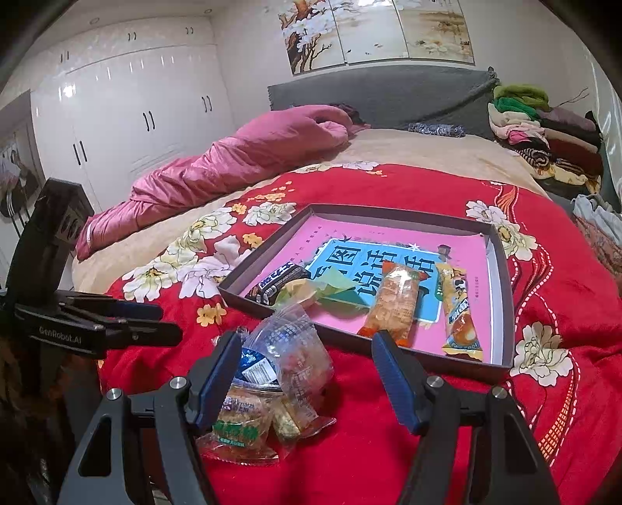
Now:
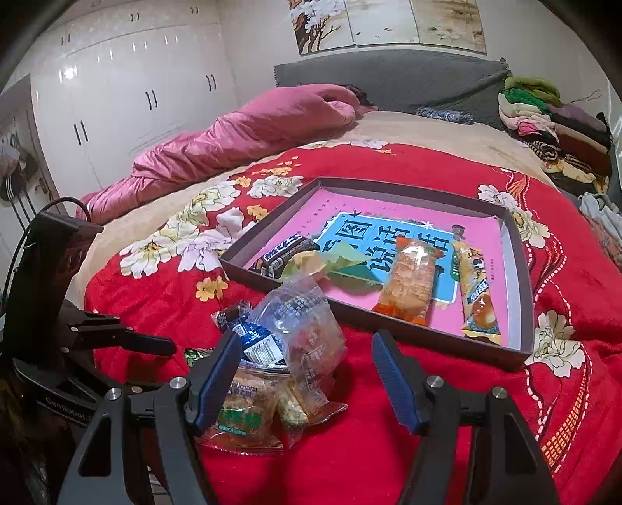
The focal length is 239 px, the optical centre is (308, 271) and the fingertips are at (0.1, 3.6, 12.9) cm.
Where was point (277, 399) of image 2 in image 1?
[272, 414]
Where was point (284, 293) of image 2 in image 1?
[275, 322]
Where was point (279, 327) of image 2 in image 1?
[271, 352]
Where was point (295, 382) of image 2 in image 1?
[287, 399]
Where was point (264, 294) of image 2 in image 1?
[258, 321]
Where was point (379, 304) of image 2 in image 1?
[364, 327]
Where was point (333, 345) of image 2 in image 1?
[319, 367]
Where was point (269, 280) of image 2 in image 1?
[263, 307]
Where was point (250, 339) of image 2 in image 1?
[247, 361]
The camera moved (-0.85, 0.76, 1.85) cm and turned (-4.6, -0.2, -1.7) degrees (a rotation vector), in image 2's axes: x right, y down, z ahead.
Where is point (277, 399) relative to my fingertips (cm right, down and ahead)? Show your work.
Same point in image 1: (272, 414)
Lens distortion: too large to triangulate
Estimated depth ≈ 13.9 cm
Right of the camera ≈ -2.0 cm
Down from the camera ≈ 8.3 cm
From the fingertips = (right, down, depth) - fingertips = (-2.0, 8.3, 13.9) - (0.1, 3.6, 12.9) = (-2.1, 4.7, 1.0) cm
Between the fingers? no
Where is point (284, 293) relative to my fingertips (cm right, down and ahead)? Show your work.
Same point in image 1: (275, 322)
Lens distortion: small
Without the rotation = (275, 322) rotated by (4.6, 0.2, 1.7) degrees = (275, 301)
Shift in x = 275 - 284 = -9 px, too small to triangulate
Estimated depth ≈ 14.8 cm
Right of the camera = (x - centre x) * depth / focal length = (284 - 308) * 14.8 / 239 = -1.5 cm
Down from the camera = (y - centre y) * depth / focal length = (293 - 271) * 14.8 / 239 = 1.4 cm
From the fingertips = (right, down, depth) - fingertips = (-1.5, 1.4, 14.8) - (0.1, 3.6, 12.9) = (-1.6, -2.2, 1.9) cm
Between the fingers? no
